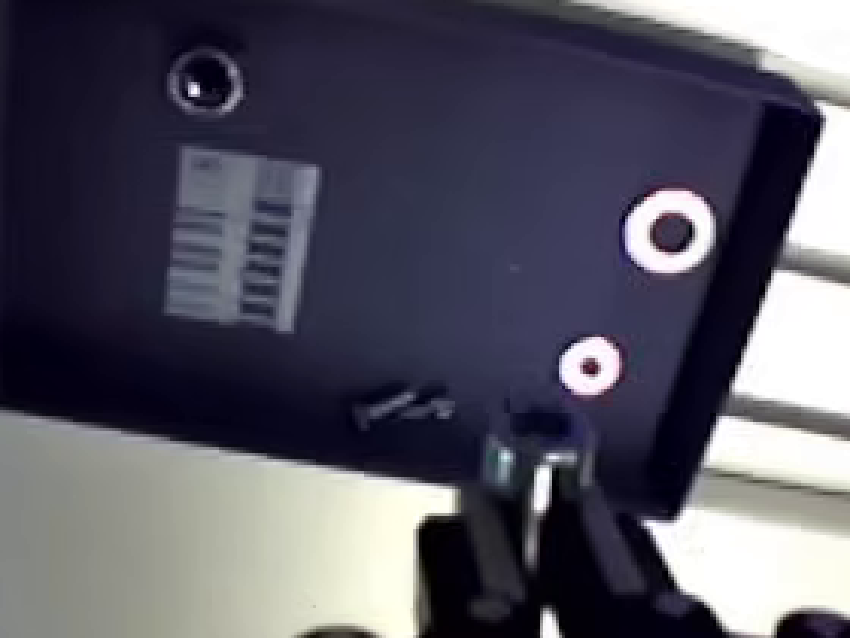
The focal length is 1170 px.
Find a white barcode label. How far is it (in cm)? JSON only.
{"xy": [244, 229], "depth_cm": 30.6}
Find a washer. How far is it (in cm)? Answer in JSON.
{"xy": [666, 229], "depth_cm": 29.6}
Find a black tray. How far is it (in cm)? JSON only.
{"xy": [77, 195], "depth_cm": 30.4}
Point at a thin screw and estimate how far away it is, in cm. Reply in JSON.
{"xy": [396, 399], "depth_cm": 32.7}
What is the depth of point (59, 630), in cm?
38.8
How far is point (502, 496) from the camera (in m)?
0.170
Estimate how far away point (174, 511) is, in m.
0.356
